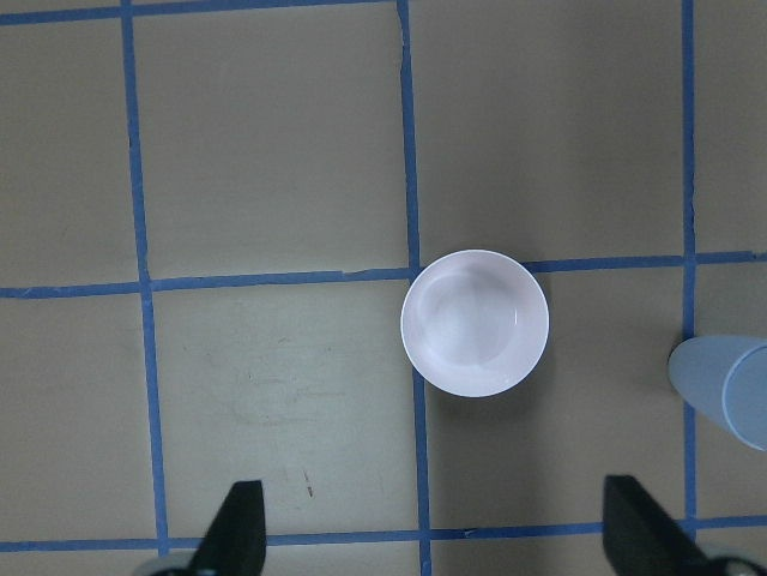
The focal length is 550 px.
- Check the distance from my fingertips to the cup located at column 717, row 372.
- 33.0 cm from the fingertips.
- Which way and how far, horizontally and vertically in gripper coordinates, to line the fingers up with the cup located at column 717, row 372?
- Go 22.7 cm right and 2.8 cm down.
